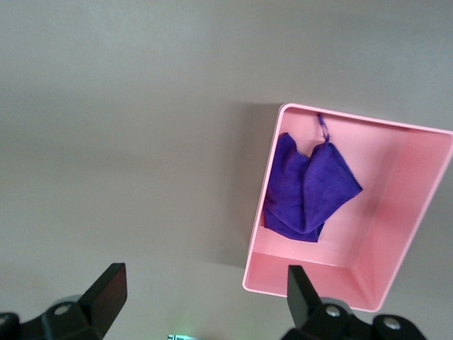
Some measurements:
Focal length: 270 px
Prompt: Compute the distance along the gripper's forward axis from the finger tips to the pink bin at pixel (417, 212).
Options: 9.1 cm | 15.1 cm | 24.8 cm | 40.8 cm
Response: 24.8 cm

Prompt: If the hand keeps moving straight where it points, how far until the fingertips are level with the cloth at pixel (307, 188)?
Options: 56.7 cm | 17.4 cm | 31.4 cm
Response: 31.4 cm

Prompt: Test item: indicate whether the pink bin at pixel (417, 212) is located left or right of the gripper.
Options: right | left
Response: right

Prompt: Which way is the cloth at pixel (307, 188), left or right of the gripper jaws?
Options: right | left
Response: right

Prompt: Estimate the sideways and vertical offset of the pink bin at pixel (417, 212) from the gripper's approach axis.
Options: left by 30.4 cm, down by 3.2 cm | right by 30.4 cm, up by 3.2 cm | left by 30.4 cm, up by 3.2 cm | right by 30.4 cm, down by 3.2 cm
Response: right by 30.4 cm, down by 3.2 cm

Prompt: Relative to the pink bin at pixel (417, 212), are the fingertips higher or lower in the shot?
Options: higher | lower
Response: lower

